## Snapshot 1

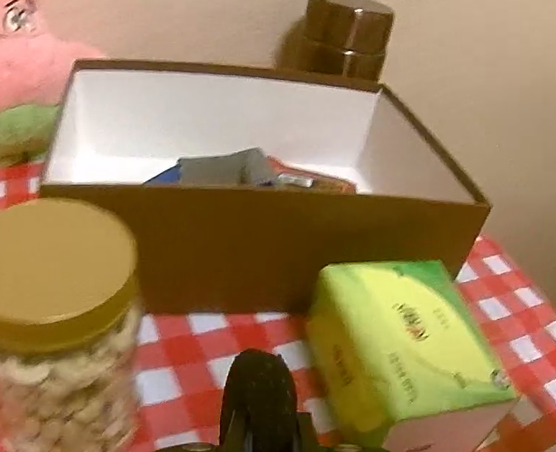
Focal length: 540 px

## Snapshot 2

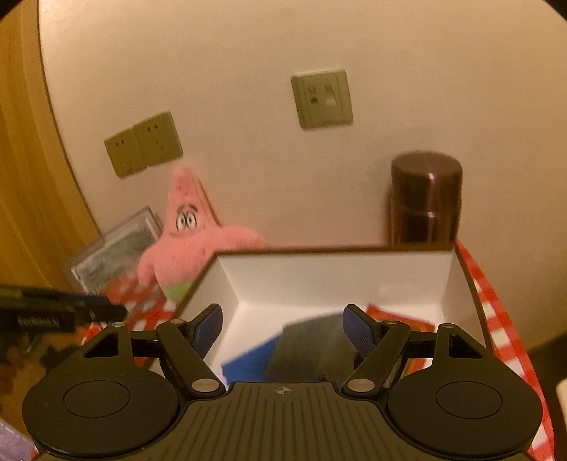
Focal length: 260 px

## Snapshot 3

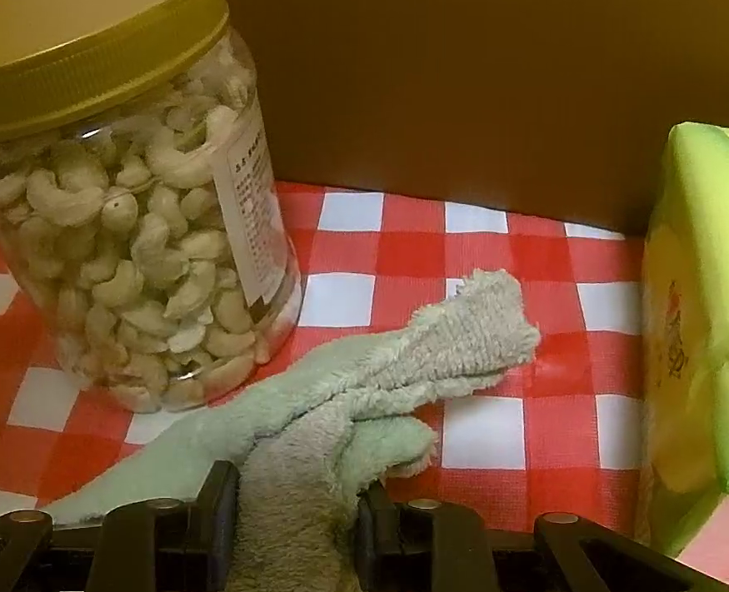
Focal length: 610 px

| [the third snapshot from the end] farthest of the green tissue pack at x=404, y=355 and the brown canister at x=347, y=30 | The brown canister |
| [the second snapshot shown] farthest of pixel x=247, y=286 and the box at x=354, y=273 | Pixel x=247, y=286 |
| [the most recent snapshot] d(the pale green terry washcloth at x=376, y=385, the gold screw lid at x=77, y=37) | 10.3cm |
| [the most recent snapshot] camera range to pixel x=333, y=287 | 25.1cm |
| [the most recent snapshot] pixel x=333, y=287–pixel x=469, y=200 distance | 7.7cm |
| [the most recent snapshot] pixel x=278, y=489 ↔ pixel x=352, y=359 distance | 3.2cm |
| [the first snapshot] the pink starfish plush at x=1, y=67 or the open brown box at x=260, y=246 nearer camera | The open brown box |
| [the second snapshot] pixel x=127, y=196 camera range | 49.3cm |
